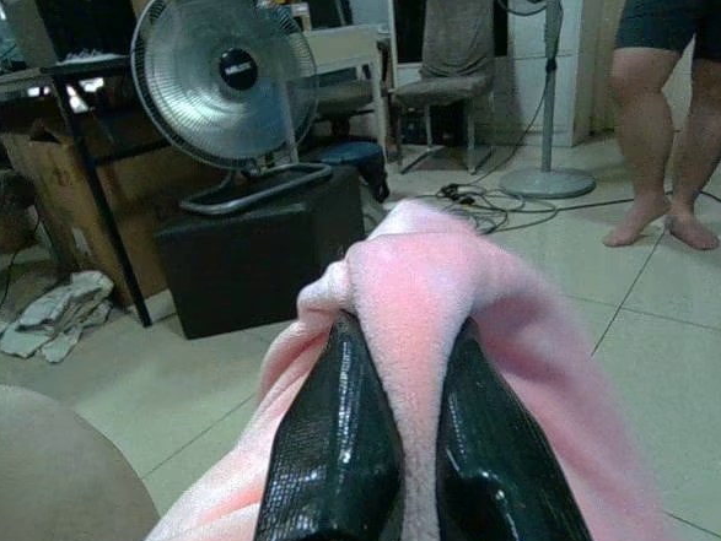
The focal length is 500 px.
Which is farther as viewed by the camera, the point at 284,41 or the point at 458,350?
the point at 284,41

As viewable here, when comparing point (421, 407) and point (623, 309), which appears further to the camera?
point (623, 309)

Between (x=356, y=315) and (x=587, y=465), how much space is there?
0.225 feet

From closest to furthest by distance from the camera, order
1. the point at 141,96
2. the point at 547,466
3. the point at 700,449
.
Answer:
the point at 547,466
the point at 700,449
the point at 141,96

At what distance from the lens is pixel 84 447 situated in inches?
17.46

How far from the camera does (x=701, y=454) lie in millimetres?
806

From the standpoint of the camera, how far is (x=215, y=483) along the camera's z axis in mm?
105

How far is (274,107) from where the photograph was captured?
1217mm

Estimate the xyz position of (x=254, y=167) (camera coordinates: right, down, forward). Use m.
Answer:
(-0.265, -0.258, 1.259)

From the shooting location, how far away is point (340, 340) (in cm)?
7.3

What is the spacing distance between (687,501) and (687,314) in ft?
1.576

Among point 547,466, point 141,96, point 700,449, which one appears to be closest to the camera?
point 547,466

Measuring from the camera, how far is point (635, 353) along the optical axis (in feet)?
3.283

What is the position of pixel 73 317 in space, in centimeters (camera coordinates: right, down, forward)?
(-75.1, 12.2, 129.8)

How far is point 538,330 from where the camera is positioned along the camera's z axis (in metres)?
0.114

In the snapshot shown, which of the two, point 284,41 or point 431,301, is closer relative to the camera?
point 431,301

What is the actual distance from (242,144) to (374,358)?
3.885ft

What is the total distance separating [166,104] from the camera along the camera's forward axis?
1090mm

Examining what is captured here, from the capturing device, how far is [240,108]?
1174 mm

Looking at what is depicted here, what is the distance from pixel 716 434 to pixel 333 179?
0.955 m

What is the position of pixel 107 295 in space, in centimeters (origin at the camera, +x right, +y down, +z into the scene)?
(-72.5, 7.1, 142.8)

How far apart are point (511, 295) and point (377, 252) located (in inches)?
1.38

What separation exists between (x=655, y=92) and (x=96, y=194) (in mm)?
1363
